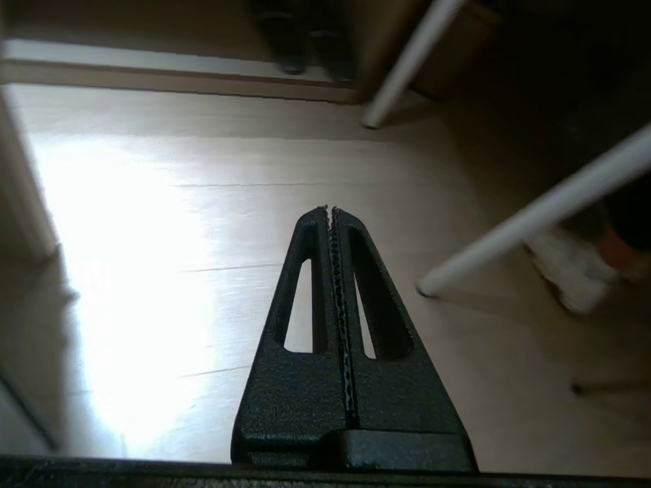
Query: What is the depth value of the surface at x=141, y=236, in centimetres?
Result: Depth: 83.6cm.
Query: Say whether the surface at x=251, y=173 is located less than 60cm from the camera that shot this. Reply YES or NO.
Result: NO
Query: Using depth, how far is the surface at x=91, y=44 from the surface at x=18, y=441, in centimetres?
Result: approx 80.9cm
